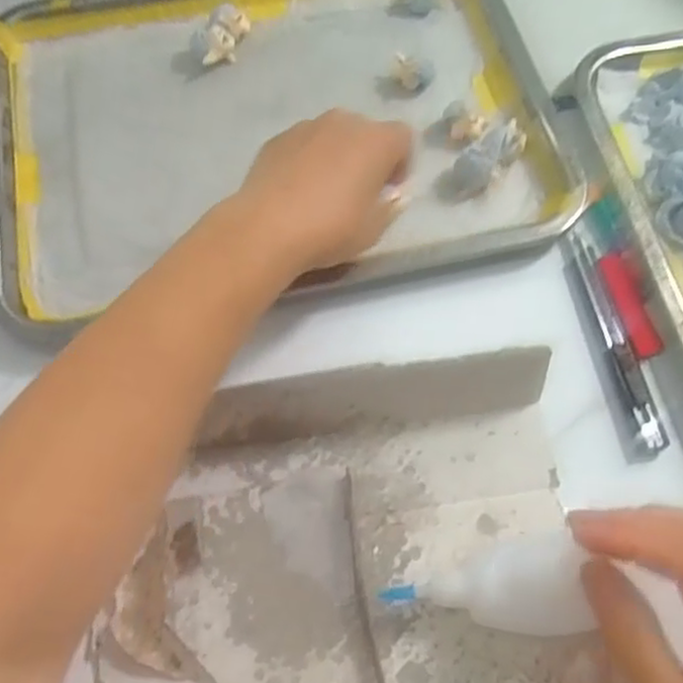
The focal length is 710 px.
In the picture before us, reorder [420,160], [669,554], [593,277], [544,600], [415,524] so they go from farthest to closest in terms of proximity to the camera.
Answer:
[420,160]
[593,277]
[415,524]
[544,600]
[669,554]

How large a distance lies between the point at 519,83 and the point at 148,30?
25.8 cm

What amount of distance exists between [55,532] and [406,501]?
0.605 ft

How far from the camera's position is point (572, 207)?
41.3 centimetres

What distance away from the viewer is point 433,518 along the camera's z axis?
36.4 centimetres

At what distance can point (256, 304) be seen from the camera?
295mm

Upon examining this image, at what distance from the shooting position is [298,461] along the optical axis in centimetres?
37.2

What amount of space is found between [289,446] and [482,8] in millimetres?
333

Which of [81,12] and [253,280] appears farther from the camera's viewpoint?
[81,12]

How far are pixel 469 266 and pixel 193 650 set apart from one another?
0.825 ft

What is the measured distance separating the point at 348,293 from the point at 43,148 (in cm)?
22.5

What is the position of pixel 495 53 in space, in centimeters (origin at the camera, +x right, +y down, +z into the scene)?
(10.5, -19.7, 48.4)

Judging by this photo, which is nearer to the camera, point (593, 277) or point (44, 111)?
point (593, 277)

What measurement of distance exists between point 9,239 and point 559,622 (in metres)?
0.358

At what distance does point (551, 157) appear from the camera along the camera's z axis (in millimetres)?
434

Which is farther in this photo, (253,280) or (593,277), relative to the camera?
(593,277)

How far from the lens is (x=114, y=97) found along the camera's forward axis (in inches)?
18.49

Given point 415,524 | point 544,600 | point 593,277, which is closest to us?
point 544,600

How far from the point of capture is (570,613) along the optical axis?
324 mm

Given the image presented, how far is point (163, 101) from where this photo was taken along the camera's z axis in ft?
1.534

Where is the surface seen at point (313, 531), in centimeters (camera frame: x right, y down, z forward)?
(-1.4, 9.4, 35.7)

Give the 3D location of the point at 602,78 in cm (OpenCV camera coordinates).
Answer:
(17.0, -17.2, 46.5)

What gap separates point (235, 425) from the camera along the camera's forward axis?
0.361 meters
